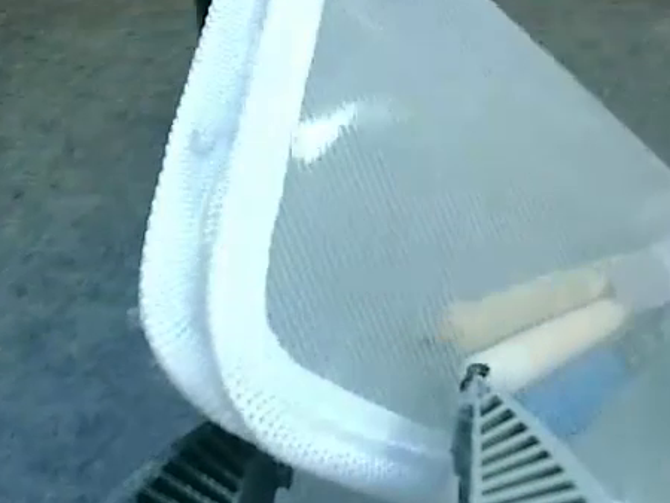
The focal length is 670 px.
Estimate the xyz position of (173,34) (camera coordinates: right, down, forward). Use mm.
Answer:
(-93, -124, 392)

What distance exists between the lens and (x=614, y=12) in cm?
36.6

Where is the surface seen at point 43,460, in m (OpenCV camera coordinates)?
(-0.112, 0.080, 0.251)

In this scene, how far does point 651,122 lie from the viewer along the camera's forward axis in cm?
31.8

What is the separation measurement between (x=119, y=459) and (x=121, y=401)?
2.4cm

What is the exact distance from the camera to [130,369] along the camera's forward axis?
0.884 feet

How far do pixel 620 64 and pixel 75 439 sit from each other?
304 mm

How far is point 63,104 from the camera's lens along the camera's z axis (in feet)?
1.205

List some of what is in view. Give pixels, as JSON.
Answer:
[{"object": "pouch", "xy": [435, 203]}]

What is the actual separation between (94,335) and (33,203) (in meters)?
0.088

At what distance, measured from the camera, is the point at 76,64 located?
38.6cm

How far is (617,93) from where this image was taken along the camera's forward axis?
0.332 m

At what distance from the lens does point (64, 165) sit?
0.340m

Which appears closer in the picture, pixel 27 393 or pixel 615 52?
pixel 27 393

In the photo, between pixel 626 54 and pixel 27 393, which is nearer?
pixel 27 393

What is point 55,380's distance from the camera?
0.270m

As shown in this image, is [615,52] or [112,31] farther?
[112,31]

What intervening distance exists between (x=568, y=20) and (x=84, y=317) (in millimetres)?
286
